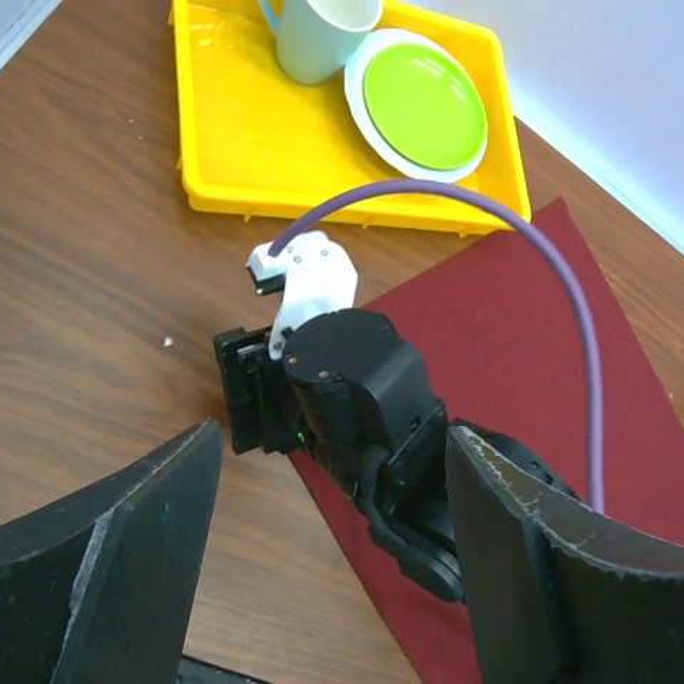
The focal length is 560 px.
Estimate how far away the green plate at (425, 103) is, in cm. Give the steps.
Real span ≈ 14.8 cm
Opposite edges: (387, 49), (464, 164)
Span in the image = √((464 - 387)² + (164 - 49)²) = 138 px
Depth = focal length × real span / span in the image = 560 × 14.8 / 138 = 60.1 cm
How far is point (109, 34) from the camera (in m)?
0.503
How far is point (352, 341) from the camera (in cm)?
28.0
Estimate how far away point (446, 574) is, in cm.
26.1
